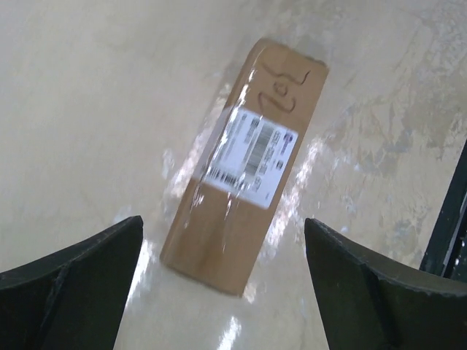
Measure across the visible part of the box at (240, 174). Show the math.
Actual size ≈ 22.8 cm
Edges: (198, 280), (290, 49)
Size in the image = √((290 - 198)² + (280 - 49)²) = 249 px
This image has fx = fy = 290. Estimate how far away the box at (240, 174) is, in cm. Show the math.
Depth = focal length × actual size / size in the image = 290 × 22.8 / 249 = 26.6 cm
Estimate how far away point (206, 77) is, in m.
0.33
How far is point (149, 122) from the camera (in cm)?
31.9
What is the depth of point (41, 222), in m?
0.30
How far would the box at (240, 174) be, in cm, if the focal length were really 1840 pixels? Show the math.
Depth = focal length × actual size / size in the image = 1840 × 22.8 / 249 = 168.5 cm
